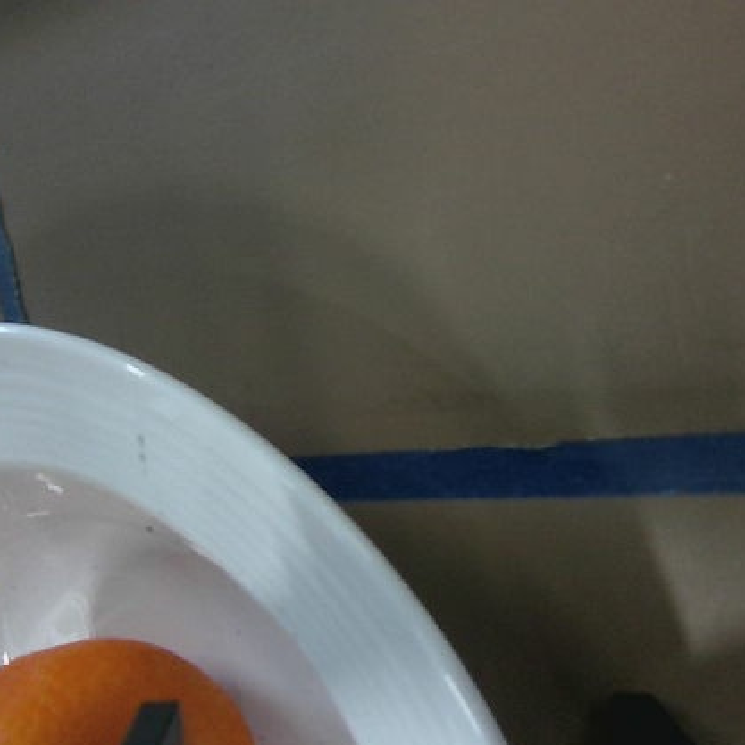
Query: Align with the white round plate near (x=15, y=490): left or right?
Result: left
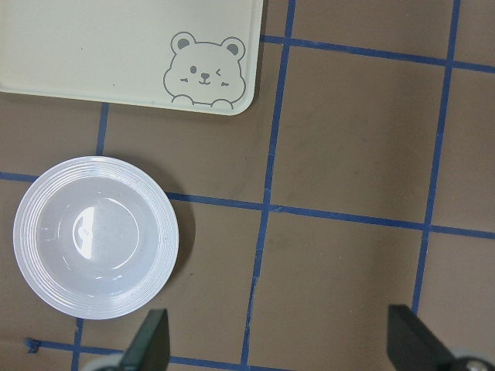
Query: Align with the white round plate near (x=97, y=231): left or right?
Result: left
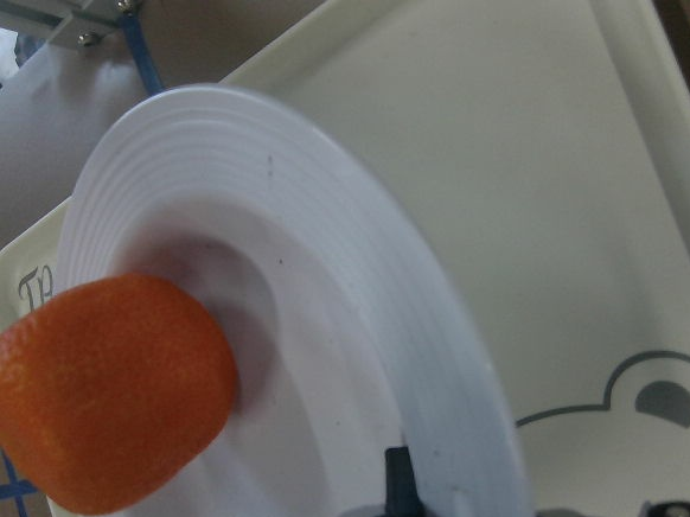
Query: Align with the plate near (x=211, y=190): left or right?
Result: left
